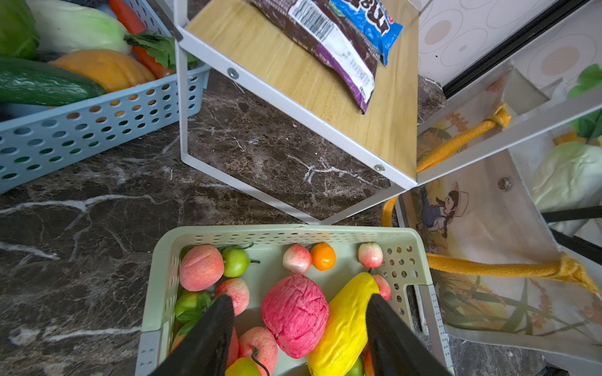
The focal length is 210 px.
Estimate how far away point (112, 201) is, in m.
0.217
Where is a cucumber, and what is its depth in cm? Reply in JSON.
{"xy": [63, 88], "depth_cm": 15.5}
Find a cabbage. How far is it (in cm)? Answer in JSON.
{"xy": [74, 28], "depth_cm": 20.4}
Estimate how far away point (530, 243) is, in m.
0.200
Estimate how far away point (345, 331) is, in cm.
22.2
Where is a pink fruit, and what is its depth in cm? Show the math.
Position in the image: (201, 268)
Edge pixels: (190, 249), (209, 286)
Size in pixels = sqrt((209 - 190)^2 + (286 - 249)^2) = 42 px
Real size: about 3.6 cm
Distance = focal length * real size / size in pixels = 210 * 3.6 / 42 = 18.0 cm
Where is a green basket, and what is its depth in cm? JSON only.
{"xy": [404, 269], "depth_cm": 28.2}
